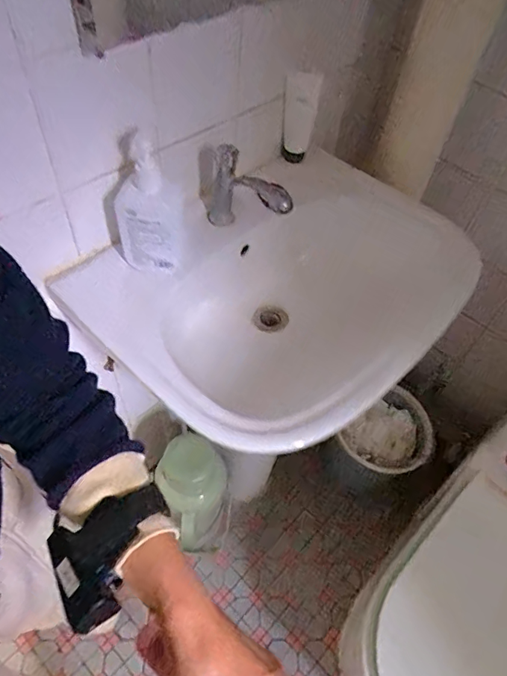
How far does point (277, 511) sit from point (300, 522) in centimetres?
6.7

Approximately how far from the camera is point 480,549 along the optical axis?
0.959 m

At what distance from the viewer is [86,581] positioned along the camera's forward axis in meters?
0.330

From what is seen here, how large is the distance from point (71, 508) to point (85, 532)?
2.1 cm

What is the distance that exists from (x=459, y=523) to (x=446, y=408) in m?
0.342

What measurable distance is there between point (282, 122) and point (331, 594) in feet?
3.442

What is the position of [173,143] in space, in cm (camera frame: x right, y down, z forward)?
(-12.1, -29.6, 71.7)

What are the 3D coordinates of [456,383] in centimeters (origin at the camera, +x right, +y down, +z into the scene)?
(51.7, 11.6, 120.0)

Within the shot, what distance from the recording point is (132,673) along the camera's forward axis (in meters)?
1.015

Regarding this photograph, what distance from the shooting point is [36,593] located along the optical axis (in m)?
0.515

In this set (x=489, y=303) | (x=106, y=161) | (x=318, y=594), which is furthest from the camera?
(x=318, y=594)

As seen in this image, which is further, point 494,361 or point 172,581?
point 494,361

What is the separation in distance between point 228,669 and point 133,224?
1.588 ft

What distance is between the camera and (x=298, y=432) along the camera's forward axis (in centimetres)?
52.1

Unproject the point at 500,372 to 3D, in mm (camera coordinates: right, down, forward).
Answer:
(580, 81, 1109)

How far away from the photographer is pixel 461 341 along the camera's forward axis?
1125mm

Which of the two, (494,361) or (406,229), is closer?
(406,229)

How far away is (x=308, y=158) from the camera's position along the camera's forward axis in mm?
879

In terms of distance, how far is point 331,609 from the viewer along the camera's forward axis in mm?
1118

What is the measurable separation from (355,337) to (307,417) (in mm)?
332

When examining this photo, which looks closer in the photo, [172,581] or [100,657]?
[172,581]

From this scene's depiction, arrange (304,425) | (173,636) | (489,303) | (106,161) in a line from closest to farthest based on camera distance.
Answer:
(173,636) → (304,425) → (106,161) → (489,303)

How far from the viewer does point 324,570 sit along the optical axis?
116.9 centimetres
